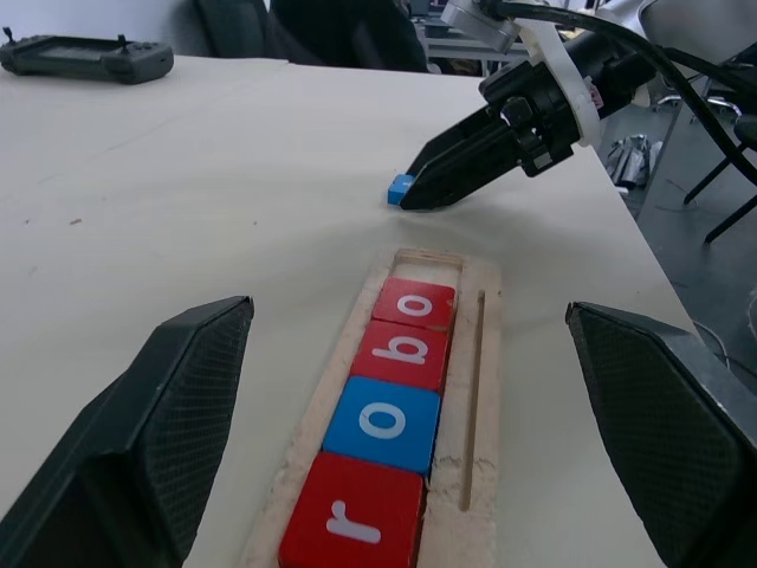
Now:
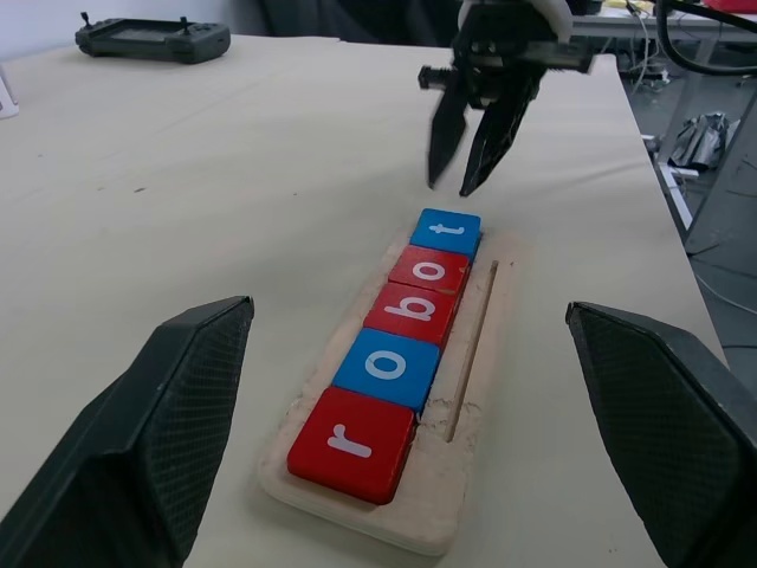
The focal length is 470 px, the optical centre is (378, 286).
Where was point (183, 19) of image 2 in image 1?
[122, 37]
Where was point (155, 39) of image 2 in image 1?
[90, 58]
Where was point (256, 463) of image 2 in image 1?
[239, 557]
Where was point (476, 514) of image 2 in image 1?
out of view
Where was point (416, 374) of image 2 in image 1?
[418, 429]
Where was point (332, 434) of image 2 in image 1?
[331, 515]
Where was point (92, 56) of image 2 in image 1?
[17, 74]
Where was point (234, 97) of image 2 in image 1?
[180, 120]
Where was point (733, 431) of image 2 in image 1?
on the gripper
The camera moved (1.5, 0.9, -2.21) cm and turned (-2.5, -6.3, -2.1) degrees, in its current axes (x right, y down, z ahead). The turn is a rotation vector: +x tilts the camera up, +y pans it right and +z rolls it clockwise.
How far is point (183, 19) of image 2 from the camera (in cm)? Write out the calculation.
Same point in image 1: (122, 37)
Lens distortion: small
Without the rotation = (122, 37) rotated by (2.5, 6.3, 2.1) degrees = (189, 16)
Disparity in x = 189 - 183 = 6 px, too small to triangulate
Depth by eye: about 64.0 cm
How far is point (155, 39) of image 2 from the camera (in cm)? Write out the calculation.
Same point in image 1: (90, 58)
Lens distortion: small
Without the rotation = (90, 58) rotated by (2.5, 6.3, 2.1) degrees = (160, 37)
Disparity in x = 160 - 155 = 5 px, too small to triangulate
Depth by eye: about 61.5 cm
